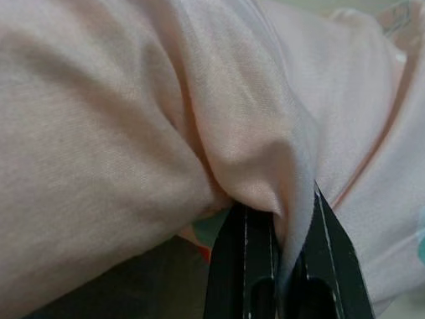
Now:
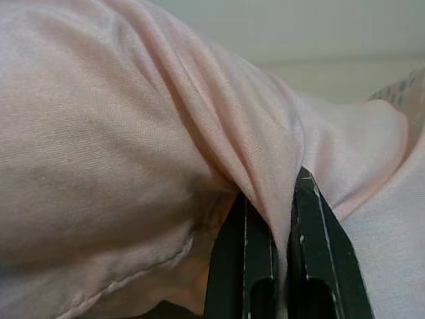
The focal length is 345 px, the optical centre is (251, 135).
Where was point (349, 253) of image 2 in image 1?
on the gripper
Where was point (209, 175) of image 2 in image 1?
moved
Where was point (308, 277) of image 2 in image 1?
on the gripper
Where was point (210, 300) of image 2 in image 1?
on the gripper
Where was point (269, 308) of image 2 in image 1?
on the gripper
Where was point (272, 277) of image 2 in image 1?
on the gripper
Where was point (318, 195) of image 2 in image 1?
on the gripper
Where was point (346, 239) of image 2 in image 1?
on the gripper
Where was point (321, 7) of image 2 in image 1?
out of view
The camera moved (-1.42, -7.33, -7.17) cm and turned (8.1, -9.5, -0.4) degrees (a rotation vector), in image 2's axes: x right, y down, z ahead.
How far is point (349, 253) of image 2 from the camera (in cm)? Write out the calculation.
Same point in image 1: it moves with the camera, so can't triangulate
Depth ≈ 7.2 cm
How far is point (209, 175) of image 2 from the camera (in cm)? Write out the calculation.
Same point in image 1: it moved, so can't triangulate
Depth ≈ 8.5 cm
